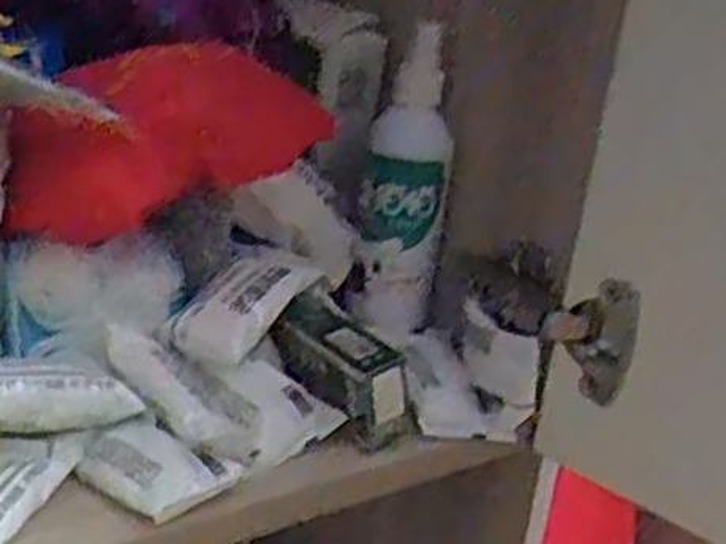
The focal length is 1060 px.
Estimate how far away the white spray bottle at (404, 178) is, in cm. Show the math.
Endpoints: (432, 21), (388, 337)
Actual size ≈ 18.1 cm
Apparent size = sqrt((432 - 388)^2 + (337 - 21)^2) = 319 px
Depth = focal length * actual size / apparent size = 1060 * 18.1 / 319 = 60.1 cm
